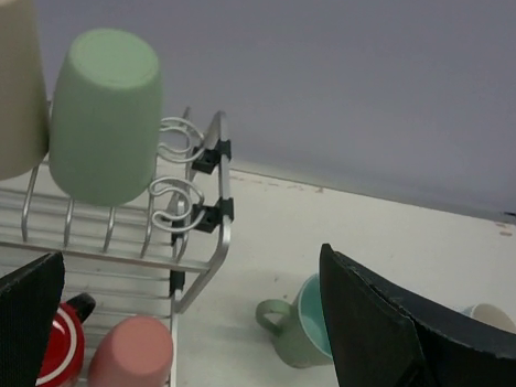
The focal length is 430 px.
Q1. One statement says the red cup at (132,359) is right of the image centre; another says it is left. Which should be accepted, the second or the first?
A1. the second

Q2. With y pointing up, when moving the mouse from the mug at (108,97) to the red cup, is the vertical offset negative or positive?
A2. negative

Q3. Hit the red cup sideways toward the farthest side edge of the frame. Which way is that, left or right?
A3. right

